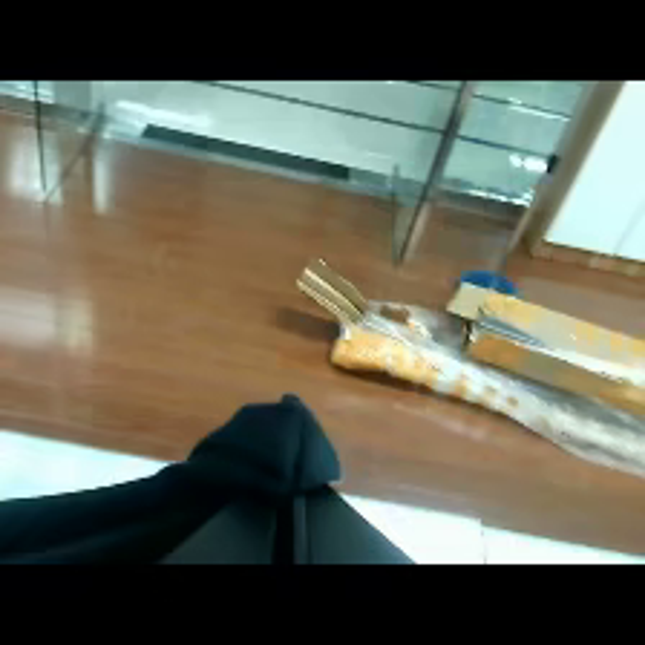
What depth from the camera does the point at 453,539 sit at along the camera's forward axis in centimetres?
79.5

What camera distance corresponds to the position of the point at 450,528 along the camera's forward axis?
0.804 metres

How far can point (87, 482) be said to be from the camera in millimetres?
769
